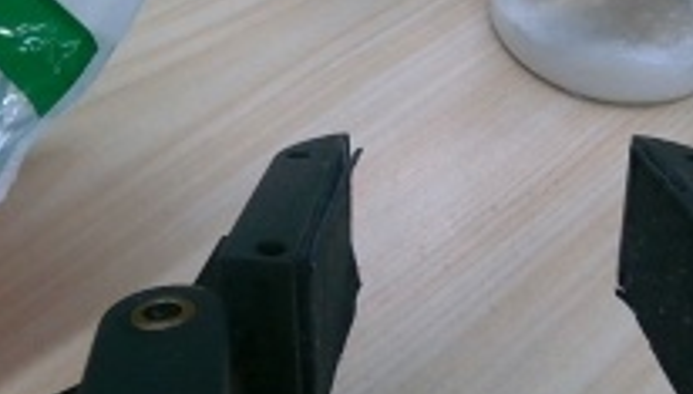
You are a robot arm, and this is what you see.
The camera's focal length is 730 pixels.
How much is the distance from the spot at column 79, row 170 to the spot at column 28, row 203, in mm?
14

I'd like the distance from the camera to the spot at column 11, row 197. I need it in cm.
19.1

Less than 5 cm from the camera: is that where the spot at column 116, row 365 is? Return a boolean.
False

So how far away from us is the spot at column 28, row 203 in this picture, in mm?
190

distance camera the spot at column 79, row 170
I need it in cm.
19.5

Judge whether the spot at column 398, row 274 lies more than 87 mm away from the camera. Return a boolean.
True

